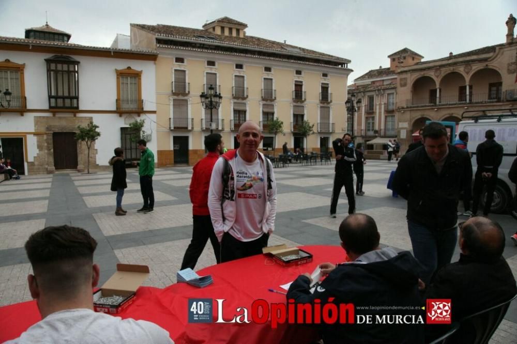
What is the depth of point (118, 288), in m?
2.061
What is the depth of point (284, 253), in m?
2.641
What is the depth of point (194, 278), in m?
2.227
